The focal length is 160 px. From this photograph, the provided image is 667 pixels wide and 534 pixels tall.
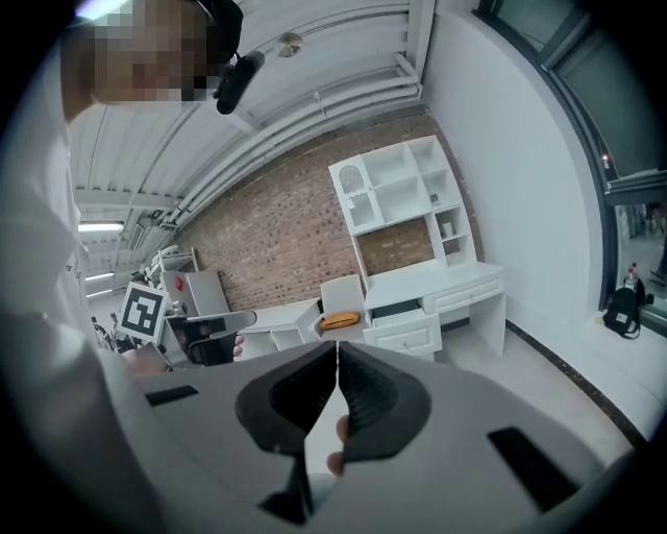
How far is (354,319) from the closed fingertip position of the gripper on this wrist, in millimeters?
1385

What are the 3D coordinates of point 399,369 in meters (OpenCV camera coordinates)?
(0.030, 0.050, 0.066)

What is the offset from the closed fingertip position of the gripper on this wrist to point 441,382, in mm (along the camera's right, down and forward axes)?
(52, -3, -55)

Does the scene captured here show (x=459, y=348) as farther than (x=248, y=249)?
No

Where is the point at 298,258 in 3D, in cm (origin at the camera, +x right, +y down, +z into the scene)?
(-43.9, -8.8, 175.2)

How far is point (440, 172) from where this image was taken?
1087 mm

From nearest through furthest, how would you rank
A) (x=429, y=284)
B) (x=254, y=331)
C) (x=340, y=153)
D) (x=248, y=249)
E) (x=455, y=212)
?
(x=429, y=284) < (x=455, y=212) < (x=254, y=331) < (x=340, y=153) < (x=248, y=249)

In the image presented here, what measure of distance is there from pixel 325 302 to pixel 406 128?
2.075m

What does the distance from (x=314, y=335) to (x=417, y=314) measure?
0.916 metres

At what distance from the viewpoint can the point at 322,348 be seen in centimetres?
9.3

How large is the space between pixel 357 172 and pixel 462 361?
1.849m

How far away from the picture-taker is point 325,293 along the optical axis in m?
1.656

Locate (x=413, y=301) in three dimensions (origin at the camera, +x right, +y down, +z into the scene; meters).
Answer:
(0.554, 0.264, 1.077)

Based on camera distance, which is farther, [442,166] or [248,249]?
[248,249]

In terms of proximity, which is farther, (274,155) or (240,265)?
(240,265)

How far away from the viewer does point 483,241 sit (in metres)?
1.267

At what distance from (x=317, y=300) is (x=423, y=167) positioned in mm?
1710

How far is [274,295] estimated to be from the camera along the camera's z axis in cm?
189.9

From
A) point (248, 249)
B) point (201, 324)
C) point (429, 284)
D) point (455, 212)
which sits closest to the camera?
point (201, 324)

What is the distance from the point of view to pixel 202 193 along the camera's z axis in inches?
65.01

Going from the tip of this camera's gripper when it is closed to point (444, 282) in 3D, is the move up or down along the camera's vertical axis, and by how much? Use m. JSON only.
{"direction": "down", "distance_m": 0.056}

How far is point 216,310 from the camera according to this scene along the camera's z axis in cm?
182.7

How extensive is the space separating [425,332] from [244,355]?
1839mm

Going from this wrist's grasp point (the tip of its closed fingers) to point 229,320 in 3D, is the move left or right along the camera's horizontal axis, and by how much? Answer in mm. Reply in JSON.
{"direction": "left", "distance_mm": 154}

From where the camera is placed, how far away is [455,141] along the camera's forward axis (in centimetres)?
107.2

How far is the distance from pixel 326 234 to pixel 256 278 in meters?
1.102

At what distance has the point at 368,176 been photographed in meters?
1.174
